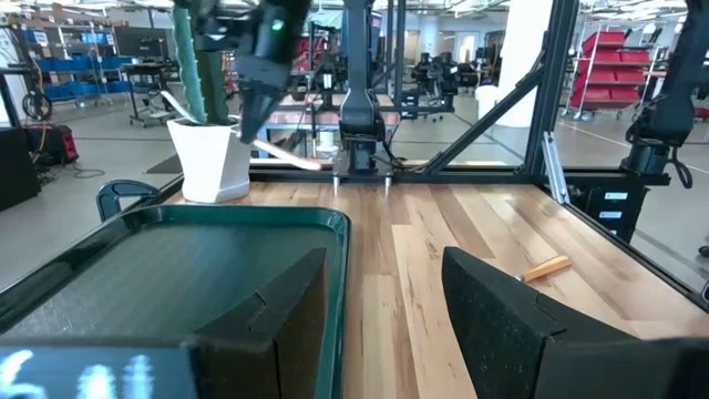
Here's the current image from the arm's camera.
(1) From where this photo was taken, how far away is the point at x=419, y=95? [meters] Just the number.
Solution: 2.180
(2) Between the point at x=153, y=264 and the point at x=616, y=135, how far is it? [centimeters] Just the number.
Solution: 481.0
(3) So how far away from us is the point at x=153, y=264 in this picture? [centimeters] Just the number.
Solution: 45.4
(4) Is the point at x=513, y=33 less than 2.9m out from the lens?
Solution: no
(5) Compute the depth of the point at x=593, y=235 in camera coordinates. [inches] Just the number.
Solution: 21.4
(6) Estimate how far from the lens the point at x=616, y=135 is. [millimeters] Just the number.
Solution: 3978
